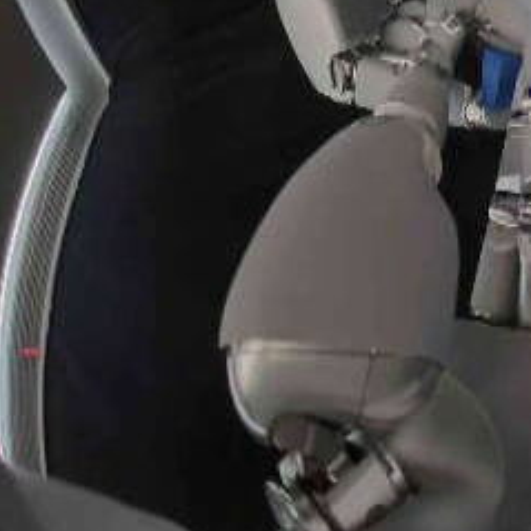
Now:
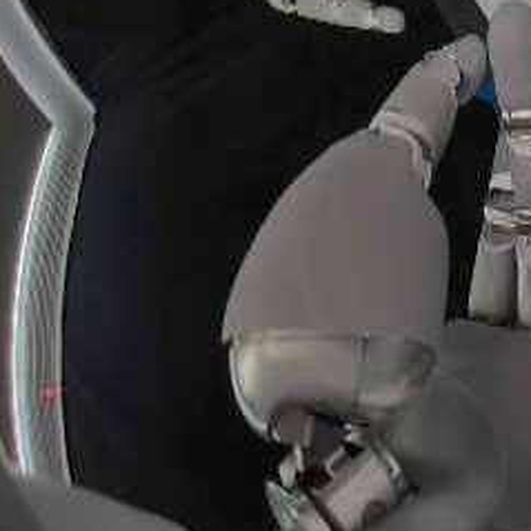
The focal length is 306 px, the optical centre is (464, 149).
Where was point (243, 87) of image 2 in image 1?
[258, 89]
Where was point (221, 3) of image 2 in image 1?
[243, 0]
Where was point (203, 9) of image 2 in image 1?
[225, 4]
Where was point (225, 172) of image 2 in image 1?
[232, 171]
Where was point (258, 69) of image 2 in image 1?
[275, 73]
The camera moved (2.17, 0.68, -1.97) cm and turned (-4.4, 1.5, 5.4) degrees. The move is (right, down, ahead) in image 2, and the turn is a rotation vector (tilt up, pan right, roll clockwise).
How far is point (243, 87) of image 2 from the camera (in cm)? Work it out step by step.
Same point in image 1: (258, 89)
Lens distortion: too large to triangulate
Depth by eye ≈ 82.7 cm
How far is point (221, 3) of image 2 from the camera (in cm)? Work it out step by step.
Same point in image 1: (243, 0)
Lens distortion: too large to triangulate
Depth by eye ≈ 100.9 cm
